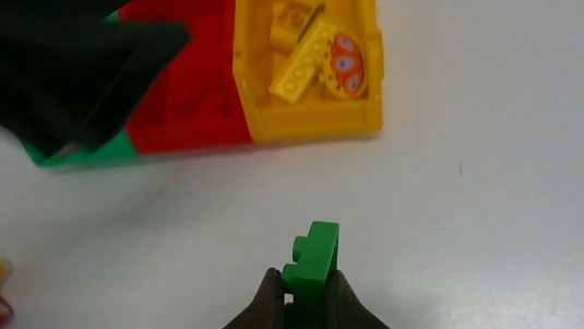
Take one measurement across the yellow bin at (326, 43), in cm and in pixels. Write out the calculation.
Physical size ≈ 12.3 cm
Edge pixels: (235, 43), (381, 43)
Apparent size = 381 - 235 = 146 px
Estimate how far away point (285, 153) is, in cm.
42.0
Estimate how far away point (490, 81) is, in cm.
39.2
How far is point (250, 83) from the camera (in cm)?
37.0
